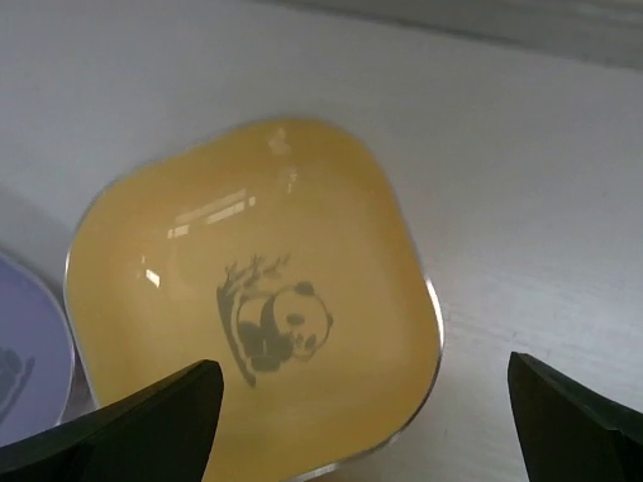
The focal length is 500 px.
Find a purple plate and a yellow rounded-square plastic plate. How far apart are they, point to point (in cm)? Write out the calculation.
Purple plate: at (23, 343), depth ~ 23.9 cm
Yellow rounded-square plastic plate: at (255, 252), depth ~ 23.5 cm
Offset across the image ~ 12.2 cm
Depth offset = 23.9 - 23.5 = 0.4 cm
Total distance = sqrt(offset across the image**2 + depth offset**2) = sqrt(12.2**2 + 0.4**2) = 12.2 cm
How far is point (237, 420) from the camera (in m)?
0.227
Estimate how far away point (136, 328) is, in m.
0.224
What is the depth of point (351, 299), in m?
0.228
